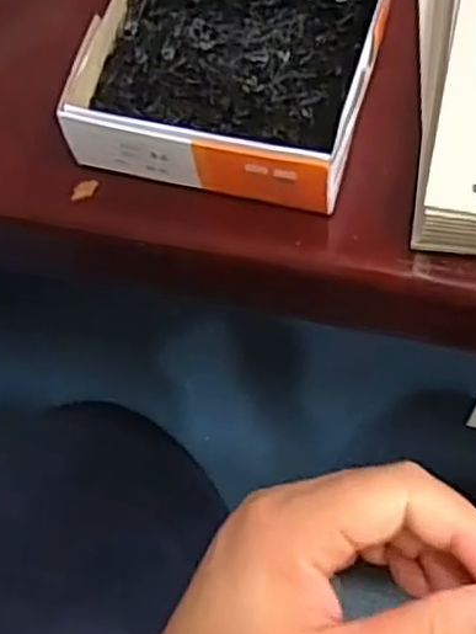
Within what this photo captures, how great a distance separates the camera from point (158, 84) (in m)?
0.32

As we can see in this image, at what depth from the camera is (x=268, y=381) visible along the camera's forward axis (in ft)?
3.38

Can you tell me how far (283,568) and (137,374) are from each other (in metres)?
0.86

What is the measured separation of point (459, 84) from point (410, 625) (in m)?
0.18

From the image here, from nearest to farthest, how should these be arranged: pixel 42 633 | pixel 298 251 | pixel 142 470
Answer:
pixel 298 251 < pixel 42 633 < pixel 142 470

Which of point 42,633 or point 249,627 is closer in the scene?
point 249,627

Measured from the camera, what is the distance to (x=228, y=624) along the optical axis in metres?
0.23

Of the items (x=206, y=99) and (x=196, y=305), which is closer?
(x=206, y=99)

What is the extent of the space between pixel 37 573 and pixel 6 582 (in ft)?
0.06

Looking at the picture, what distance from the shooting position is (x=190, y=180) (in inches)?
12.06

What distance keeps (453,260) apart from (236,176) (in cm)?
8.1

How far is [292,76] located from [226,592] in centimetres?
18.8

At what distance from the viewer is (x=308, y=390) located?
103.9 cm

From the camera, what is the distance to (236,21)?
1.083ft

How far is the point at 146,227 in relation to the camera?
1.039 ft

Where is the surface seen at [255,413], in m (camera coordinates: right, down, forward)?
(0.021, 0.115, 1.034)

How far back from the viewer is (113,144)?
30.3cm

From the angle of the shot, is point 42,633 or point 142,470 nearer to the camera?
point 42,633

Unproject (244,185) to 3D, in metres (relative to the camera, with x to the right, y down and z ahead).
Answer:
(0.002, -0.045, 0.296)

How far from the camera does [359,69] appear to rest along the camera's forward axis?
0.978ft

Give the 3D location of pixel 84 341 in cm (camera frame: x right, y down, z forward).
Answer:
(-19.0, 3.0, 108.0)

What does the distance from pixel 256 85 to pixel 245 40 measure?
22 mm

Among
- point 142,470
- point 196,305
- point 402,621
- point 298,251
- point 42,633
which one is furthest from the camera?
point 196,305
